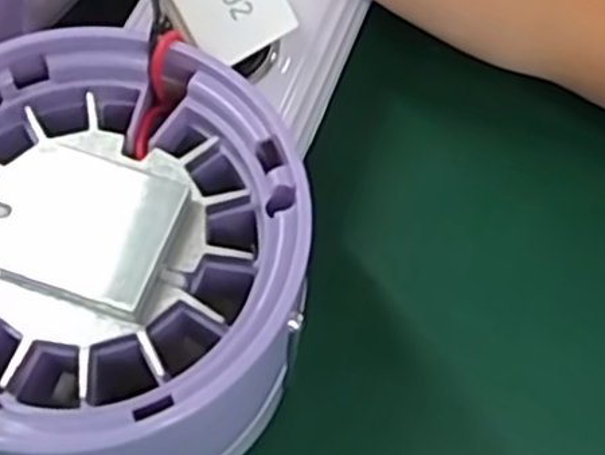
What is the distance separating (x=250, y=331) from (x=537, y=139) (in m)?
0.11

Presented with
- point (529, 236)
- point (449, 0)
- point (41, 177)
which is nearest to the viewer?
point (41, 177)

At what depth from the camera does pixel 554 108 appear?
0.628 feet

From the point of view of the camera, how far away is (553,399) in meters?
0.17

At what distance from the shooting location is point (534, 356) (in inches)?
6.92

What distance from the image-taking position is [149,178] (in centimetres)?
12.3

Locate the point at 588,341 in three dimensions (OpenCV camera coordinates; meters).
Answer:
(0.062, 0.025, 0.175)

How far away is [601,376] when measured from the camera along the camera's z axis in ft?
0.56

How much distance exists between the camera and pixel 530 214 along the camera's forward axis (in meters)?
0.19

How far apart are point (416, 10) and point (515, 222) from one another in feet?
0.19

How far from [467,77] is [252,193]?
0.09m

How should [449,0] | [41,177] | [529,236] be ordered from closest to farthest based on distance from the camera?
[41,177] → [449,0] → [529,236]

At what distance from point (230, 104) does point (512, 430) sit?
0.09 m

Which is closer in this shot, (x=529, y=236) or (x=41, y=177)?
(x=41, y=177)

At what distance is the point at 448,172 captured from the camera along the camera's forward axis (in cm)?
19.2

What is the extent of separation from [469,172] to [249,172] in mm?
83

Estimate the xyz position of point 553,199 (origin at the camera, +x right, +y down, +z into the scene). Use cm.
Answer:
(5.9, -0.7, 18.7)

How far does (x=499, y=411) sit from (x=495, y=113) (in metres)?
0.07

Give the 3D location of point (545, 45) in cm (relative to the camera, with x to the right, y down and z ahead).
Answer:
(4.7, -3.5, 15.4)

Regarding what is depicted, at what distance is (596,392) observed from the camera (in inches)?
6.72

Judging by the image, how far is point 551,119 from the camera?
19.1 cm

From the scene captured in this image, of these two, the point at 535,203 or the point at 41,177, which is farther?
the point at 535,203

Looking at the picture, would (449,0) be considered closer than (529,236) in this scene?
Yes
